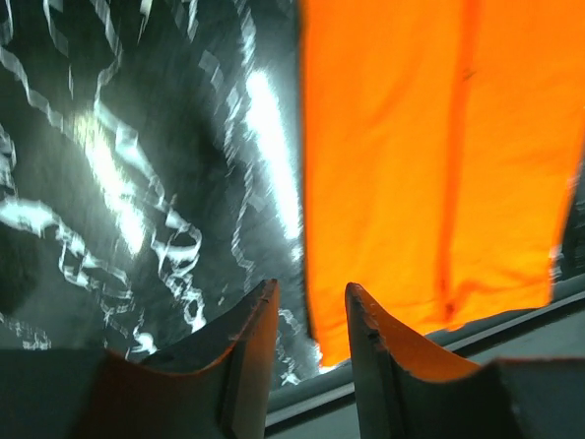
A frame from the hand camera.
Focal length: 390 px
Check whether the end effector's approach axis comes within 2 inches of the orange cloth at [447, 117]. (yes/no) No
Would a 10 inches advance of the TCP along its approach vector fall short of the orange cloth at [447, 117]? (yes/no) No
